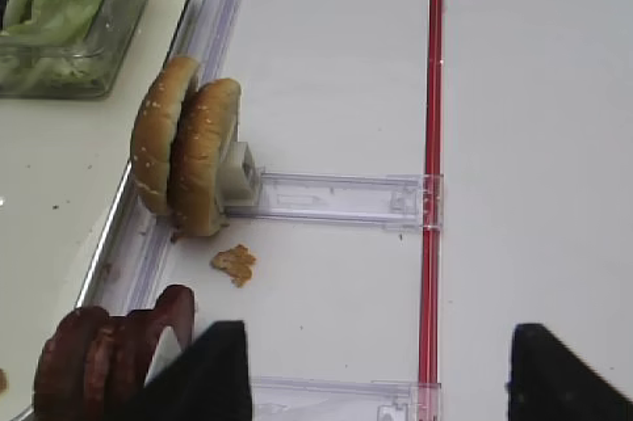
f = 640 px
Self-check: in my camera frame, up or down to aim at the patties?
Down, in its own frame.
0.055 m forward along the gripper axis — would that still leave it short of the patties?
yes
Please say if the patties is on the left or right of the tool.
Confirmed: left.
